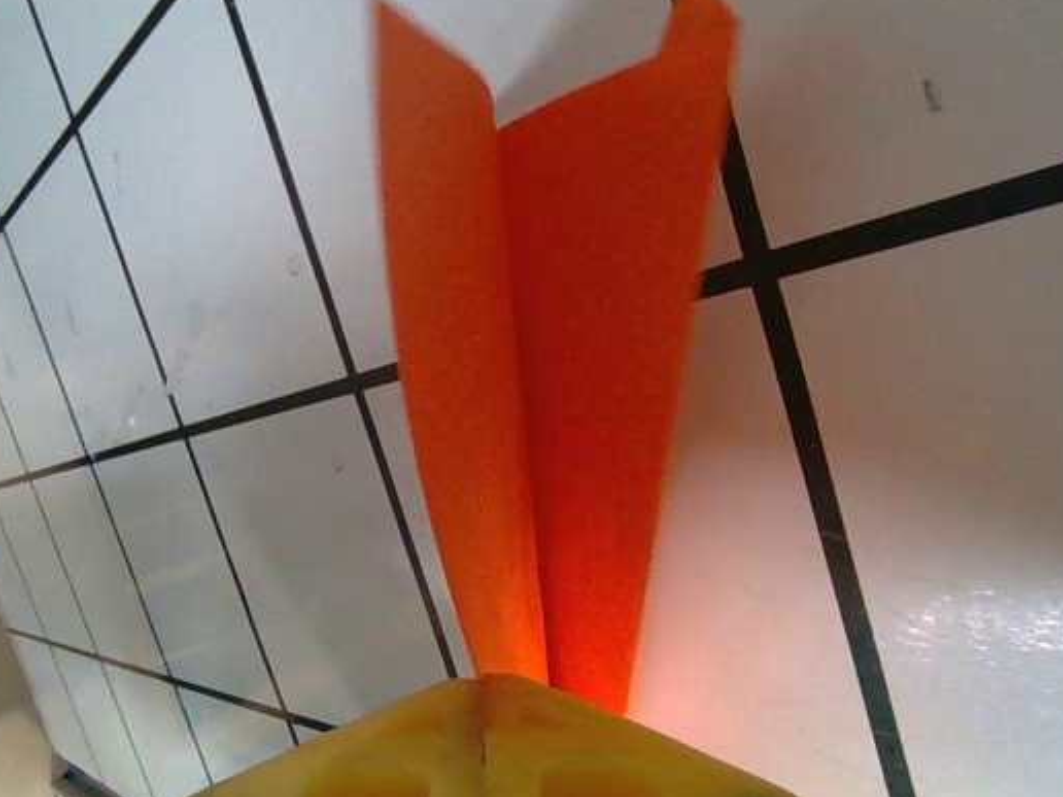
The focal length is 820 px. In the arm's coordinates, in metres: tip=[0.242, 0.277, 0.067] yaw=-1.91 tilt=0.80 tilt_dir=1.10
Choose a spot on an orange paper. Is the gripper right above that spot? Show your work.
Orange paper: pixel (567, 373)
Where the gripper would land: (725, 549)
Gap right in the image ≈ -0.028 m
Gap up in the image ≈ 0.024 m
Image right, in the arm's axes = (cos(yaw), sin(yaw)) = (cos(-1.91), sin(-1.91)) = (-0.333, -0.943)
Image up, in the arm's axes = (-sin(yaw), cos(yaw)) = (0.943, -0.333)
Move = gap right · image right + gap up · image up = -0.028 · (-0.333, -0.943) + 0.024 · (0.943, -0.333) = (0.032, 0.018) m
New position = tip + move = (0.242, 0.277) + (0.032, 0.018) = (0.274, 0.295) m
Distance to move = √(0.032² + 0.018²) = 0.037 m
Lined up (within 0.02 m)? 0.037 ≥ 0.02, so no
